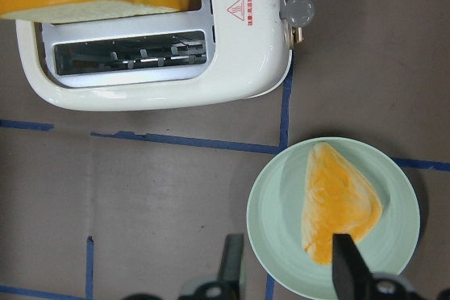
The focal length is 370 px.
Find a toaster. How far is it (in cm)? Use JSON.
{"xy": [222, 52], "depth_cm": 29.0}
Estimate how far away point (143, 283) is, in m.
0.496
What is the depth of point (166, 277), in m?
0.492
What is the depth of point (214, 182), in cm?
46.9
